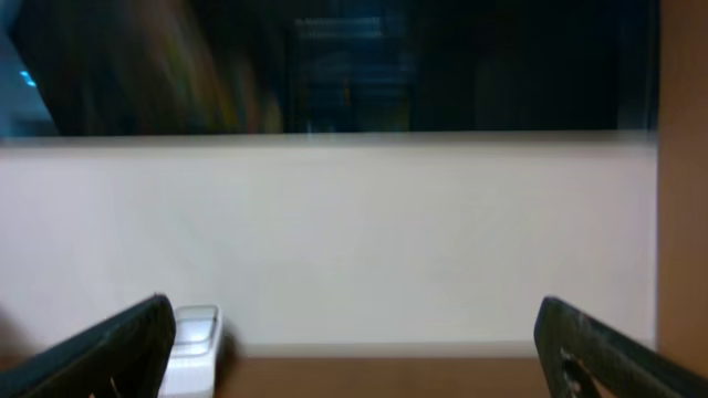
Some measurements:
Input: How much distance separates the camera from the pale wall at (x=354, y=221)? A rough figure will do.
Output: 63 cm
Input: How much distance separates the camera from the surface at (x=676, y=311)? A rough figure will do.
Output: 60 cm
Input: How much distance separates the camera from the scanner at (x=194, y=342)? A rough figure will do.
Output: 54 cm
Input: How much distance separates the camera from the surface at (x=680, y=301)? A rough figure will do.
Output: 59 cm
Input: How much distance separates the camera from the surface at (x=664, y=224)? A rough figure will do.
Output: 61 cm
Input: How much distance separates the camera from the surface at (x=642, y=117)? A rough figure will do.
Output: 60 cm
